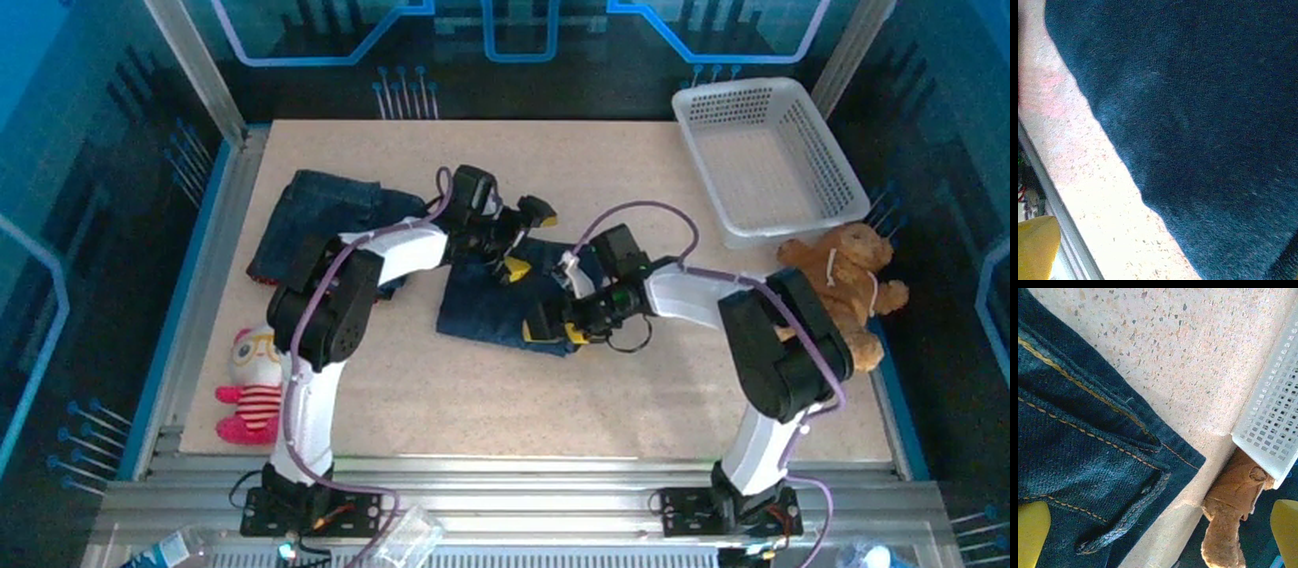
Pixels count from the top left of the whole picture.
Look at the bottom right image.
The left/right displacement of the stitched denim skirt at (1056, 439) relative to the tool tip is 3.8 centimeters left.
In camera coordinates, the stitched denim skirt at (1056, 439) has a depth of 8.5 centimeters.
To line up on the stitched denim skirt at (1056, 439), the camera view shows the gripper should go up.
